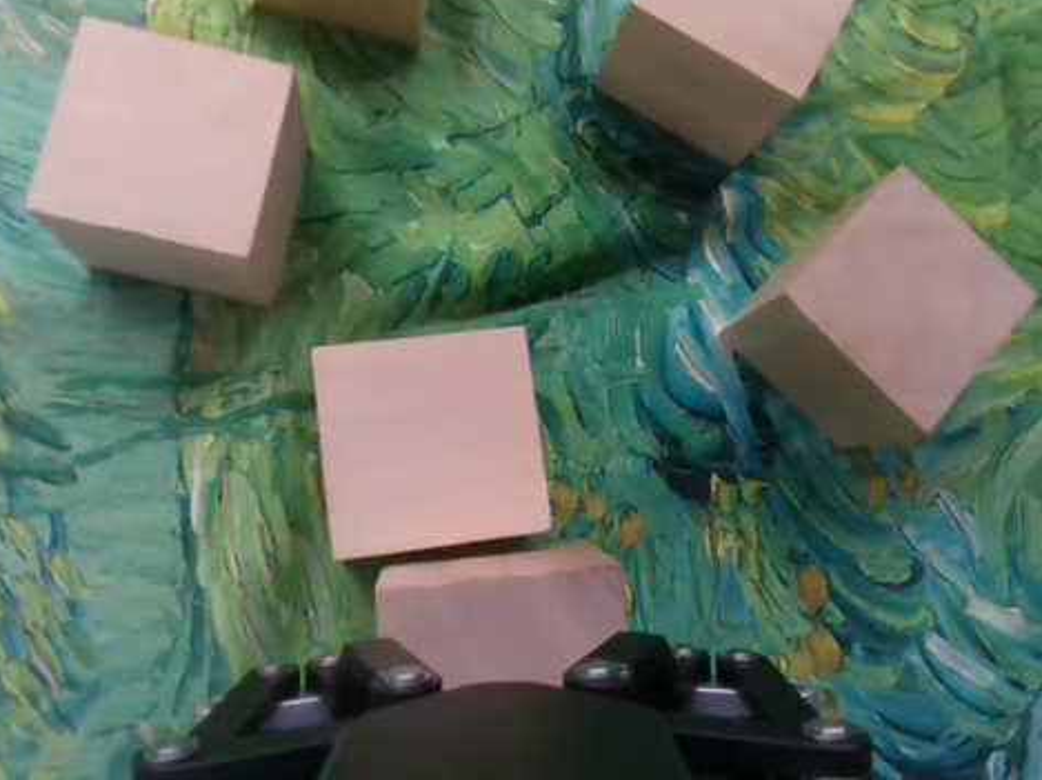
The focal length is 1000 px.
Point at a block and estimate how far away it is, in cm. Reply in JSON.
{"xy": [872, 327], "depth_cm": 29.5}
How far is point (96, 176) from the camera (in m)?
0.273
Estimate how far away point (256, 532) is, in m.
0.317
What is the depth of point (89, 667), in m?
0.305
